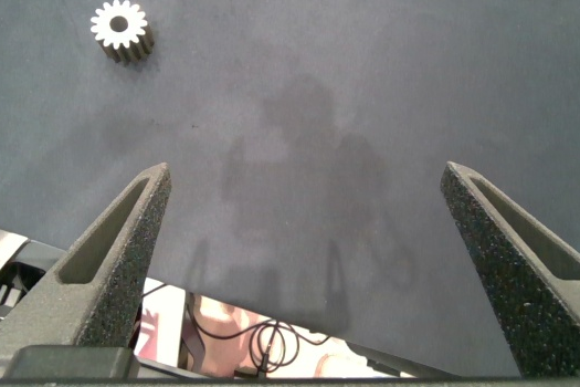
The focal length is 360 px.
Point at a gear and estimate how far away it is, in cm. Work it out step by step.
Location: (119, 29)
Opposite edges: (101, 47), (145, 15)
Span in the image = √((145 − 101)² + (47 − 15)²) = 54 px
Physical span ≈ 4.2 cm
Depth = focal length × physical span ÷ span in the image = 360 × 4.2 ÷ 54 = 28.0 cm
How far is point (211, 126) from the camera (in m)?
0.294
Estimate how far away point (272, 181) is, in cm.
29.1
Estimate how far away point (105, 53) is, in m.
0.297
